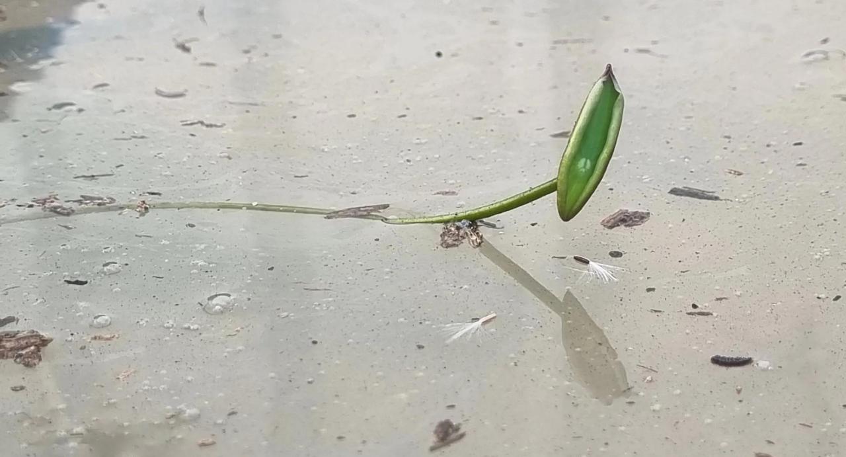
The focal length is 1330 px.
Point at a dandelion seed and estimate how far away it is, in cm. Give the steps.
Position in the image: (593, 269)
Edge pixels: (552, 256), (616, 277)
Apparent size = sqrt((616 - 552)^2 + (277 - 256)^2) = 67 px
Physical size: about 1.4 cm
Distance = focal length * physical size / apparent size = 1330 * 1.4 / 67 = 27.8 cm
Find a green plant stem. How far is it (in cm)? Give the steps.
Position in the image: (484, 209)
Edge pixels: (383, 221), (555, 188)
Apparent size = sqrt((555 - 383)^2 + (221 - 188)^2) = 175 px
Physical size: about 3.7 cm
Distance = focal length * physical size / apparent size = 1330 * 3.7 / 175 = 28.1 cm
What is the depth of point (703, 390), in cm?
24.6
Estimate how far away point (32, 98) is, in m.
0.355
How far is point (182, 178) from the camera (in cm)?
31.8
